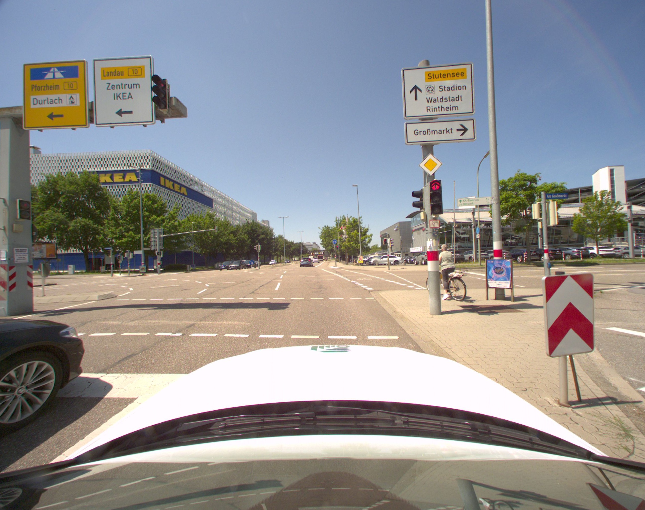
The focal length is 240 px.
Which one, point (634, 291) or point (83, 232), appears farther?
point (83, 232)

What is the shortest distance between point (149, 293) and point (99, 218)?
2140 inches

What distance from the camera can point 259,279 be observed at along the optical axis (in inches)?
625

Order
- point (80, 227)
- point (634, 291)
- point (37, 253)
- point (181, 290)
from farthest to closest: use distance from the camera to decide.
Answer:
1. point (80, 227)
2. point (37, 253)
3. point (181, 290)
4. point (634, 291)

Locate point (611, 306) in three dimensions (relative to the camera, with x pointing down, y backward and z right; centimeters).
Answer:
(135, -618, 728)

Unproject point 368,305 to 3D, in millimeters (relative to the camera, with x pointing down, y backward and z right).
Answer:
(1523, -7185, 1236)

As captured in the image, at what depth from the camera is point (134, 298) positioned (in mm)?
9439

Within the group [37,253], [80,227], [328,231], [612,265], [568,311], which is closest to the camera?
[568,311]

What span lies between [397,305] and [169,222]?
5323 cm

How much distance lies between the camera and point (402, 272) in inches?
773

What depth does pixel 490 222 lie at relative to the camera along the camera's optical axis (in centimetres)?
4184

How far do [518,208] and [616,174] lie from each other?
94375 millimetres

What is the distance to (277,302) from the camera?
7728 millimetres

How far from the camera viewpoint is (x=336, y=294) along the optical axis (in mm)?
9278

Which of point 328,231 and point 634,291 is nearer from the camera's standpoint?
point 634,291

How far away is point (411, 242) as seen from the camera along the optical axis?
74.7m

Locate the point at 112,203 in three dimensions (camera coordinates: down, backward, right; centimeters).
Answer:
(-872, -4282, -3807)

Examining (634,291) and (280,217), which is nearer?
(634,291)

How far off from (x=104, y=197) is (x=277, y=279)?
50.7 metres

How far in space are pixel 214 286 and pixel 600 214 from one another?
34.4 m

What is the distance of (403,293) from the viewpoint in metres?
8.94

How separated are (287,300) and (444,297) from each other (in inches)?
201

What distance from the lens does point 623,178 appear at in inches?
2913
